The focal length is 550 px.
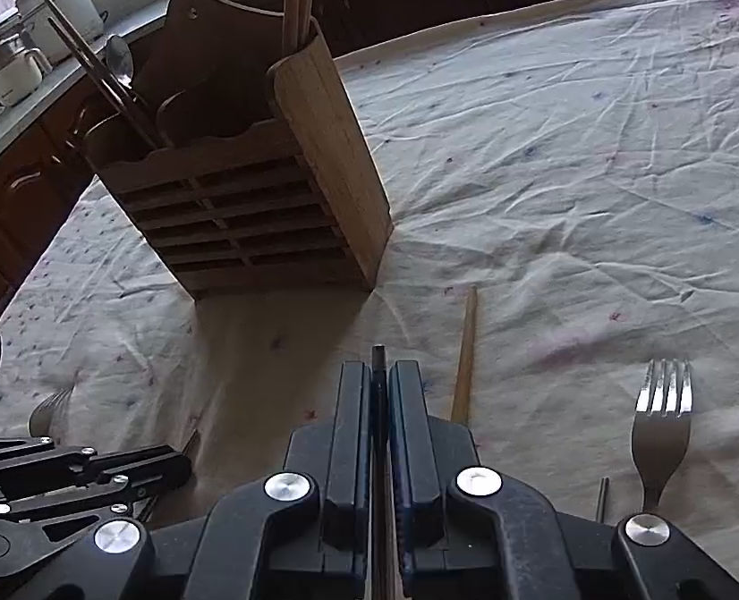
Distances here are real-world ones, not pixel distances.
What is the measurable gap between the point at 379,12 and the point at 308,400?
119.0 centimetres

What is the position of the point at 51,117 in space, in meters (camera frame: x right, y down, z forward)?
(-0.826, -0.448, 1.195)

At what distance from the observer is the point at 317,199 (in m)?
0.276

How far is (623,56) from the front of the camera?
393mm

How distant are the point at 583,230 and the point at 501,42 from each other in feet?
0.949

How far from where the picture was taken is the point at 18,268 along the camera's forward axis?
1.094 m

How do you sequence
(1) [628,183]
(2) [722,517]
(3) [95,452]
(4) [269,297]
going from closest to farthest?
1. (2) [722,517]
2. (3) [95,452]
3. (1) [628,183]
4. (4) [269,297]

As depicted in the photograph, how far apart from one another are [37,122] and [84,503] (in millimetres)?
1298

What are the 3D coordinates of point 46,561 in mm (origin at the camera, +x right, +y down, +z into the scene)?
(-111, 95, 154)

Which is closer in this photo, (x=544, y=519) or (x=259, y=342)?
(x=544, y=519)

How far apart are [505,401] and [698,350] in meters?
0.090

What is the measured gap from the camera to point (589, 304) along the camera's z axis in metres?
0.253

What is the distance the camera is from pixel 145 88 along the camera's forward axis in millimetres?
318

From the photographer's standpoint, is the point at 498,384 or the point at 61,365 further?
the point at 61,365

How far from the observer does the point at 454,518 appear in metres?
0.074

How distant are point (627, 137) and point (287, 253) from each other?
23.1cm

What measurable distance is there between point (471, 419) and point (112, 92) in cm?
28.7

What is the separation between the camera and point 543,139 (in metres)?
0.353

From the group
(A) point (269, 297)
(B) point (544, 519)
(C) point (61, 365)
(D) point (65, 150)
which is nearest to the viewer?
(B) point (544, 519)

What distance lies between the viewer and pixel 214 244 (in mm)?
327

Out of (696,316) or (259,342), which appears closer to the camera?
(696,316)

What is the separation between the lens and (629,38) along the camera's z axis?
406mm

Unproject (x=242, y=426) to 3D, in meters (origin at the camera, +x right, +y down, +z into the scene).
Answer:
(-0.067, 0.068, 0.281)
